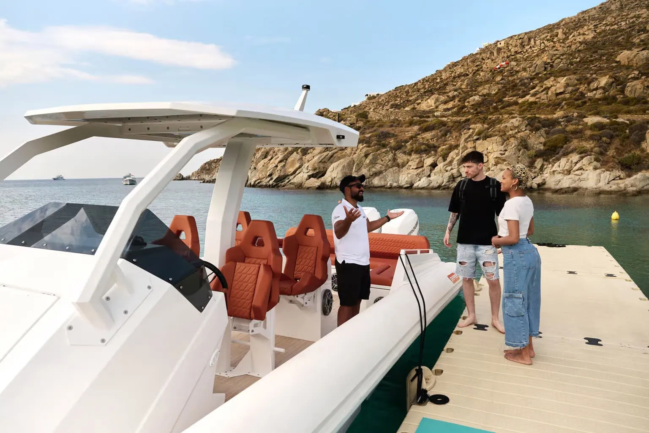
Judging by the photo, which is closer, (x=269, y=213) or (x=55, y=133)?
(x=55, y=133)

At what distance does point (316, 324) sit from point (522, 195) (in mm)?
2129

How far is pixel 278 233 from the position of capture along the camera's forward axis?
17.6m

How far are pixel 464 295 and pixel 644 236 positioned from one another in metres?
13.1

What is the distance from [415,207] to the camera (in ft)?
82.2

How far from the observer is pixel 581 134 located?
33.6 m

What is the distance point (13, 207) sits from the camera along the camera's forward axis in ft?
10.3

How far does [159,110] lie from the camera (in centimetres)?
225

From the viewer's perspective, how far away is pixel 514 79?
163 feet

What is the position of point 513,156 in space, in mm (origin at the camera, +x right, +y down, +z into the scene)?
(14428, -4605, 33969)

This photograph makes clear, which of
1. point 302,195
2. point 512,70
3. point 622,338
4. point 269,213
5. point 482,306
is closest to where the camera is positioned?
point 622,338

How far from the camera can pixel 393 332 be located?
324 cm

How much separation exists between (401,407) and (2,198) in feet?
10.6

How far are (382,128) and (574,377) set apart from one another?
147ft

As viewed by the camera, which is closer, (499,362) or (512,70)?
(499,362)

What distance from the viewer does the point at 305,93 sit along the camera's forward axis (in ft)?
12.6

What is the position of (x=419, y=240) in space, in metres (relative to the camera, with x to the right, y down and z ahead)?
(1.30, 0.33, 6.07)

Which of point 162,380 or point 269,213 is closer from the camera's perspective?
point 162,380

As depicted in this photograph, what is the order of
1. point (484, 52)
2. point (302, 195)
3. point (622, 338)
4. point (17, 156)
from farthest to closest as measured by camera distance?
point (484, 52) → point (302, 195) → point (622, 338) → point (17, 156)

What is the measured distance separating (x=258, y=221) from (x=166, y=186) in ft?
4.92

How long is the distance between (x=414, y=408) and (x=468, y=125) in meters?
40.5

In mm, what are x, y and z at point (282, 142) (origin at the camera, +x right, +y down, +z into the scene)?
(-364, -649, 3889)

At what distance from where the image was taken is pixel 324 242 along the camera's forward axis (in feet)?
13.7
